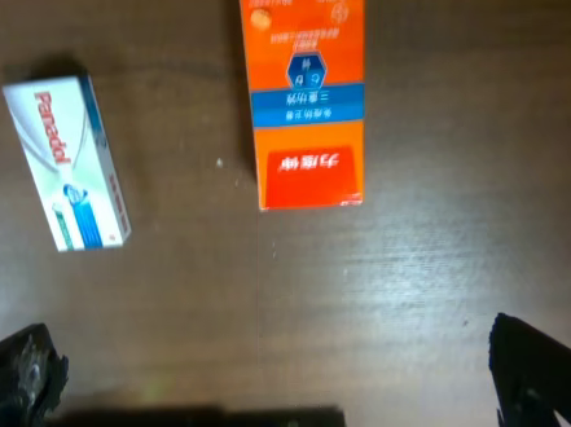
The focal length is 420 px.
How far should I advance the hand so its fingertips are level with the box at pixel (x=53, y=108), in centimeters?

To be level with the box at pixel (x=53, y=108), the gripper must still advance 19.5 centimeters.

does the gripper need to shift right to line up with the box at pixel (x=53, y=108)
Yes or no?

no

